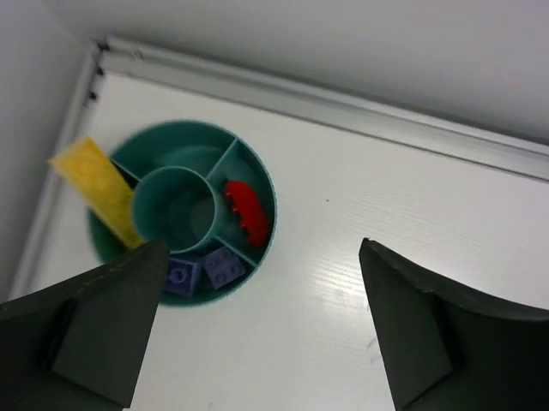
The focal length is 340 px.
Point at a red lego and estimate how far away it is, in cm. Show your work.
Pixel: (244, 208)
Edge pixels: (233, 181), (263, 242)
Size in pixels = sqrt((263 - 233)^2 + (242 - 181)^2) = 68 px
Actual size ≈ 6.4 cm
Depth = focal length * actual size / size in pixels = 340 * 6.4 / 68 = 32.0 cm
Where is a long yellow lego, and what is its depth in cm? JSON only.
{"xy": [96, 188], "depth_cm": 24.9}
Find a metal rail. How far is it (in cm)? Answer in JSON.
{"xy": [343, 107], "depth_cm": 38.8}
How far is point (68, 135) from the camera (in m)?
0.39
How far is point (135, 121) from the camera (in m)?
0.36
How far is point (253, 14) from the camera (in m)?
0.31
